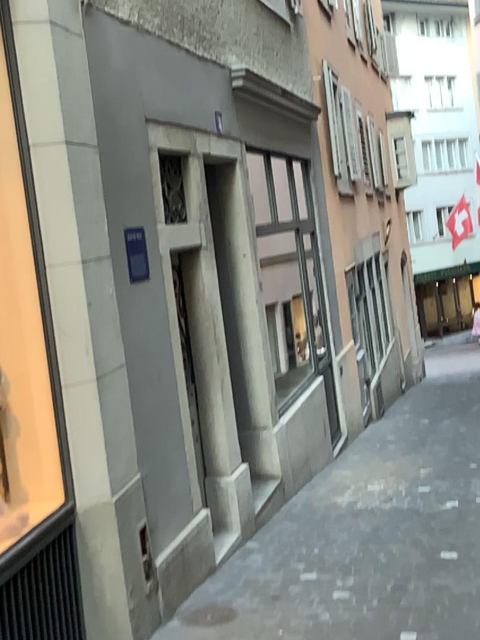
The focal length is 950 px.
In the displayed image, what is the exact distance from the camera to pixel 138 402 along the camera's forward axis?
488cm

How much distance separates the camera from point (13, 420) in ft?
13.7

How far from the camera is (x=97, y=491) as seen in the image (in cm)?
421

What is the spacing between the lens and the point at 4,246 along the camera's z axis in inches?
162

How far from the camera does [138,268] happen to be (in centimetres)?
484

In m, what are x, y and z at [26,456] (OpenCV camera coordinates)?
(-0.94, 0.59, 4.18)

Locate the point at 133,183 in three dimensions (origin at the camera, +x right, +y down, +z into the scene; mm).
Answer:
(-540, -691, 4764)

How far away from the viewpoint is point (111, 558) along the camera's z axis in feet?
14.0

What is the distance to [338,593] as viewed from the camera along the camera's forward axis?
475 centimetres

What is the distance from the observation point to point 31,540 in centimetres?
371

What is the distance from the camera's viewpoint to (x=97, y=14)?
460 centimetres
